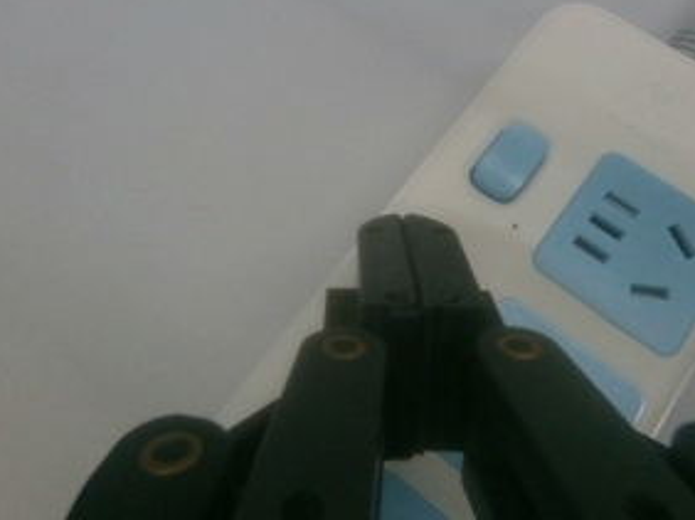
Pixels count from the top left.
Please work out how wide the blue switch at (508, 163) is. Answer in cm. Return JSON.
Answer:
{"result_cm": 1.2}
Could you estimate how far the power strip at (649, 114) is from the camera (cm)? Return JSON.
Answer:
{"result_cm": 12.4}
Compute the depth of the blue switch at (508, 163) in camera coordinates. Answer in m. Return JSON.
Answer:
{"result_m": 0.120}
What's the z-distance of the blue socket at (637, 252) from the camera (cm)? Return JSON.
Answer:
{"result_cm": 11.4}
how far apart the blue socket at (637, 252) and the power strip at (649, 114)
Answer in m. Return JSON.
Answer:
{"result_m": 0.035}
